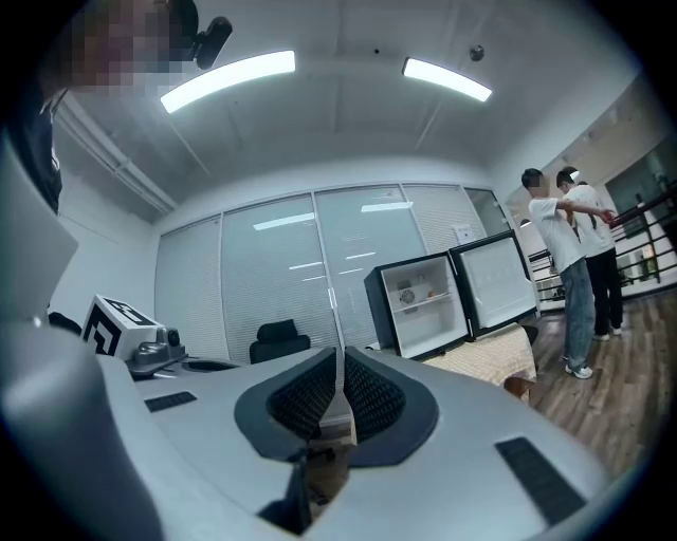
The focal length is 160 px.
Q: does the surface at x=335, y=252 exceed 3.6 metres in distance from the camera
Yes or no?
A: no
Q: How far away does the surface at x=318, y=244 sit from the point where this was shot (meters)? Round it.
A: 1.6
Q: What depth would a depth sensor at the camera report for the surface at x=285, y=147 (meters)? Round it.
A: 1.9
Q: Which is farther away in this picture, the surface at x=237, y=327 or the surface at x=432, y=329?
A: surface at x=237, y=327
